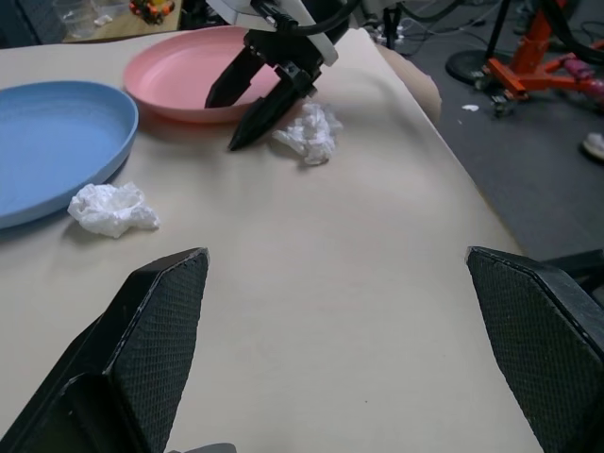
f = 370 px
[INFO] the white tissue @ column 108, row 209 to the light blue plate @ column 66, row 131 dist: 13.5 cm
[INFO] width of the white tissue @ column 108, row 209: 5.2 cm
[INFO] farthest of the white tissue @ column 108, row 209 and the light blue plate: the light blue plate
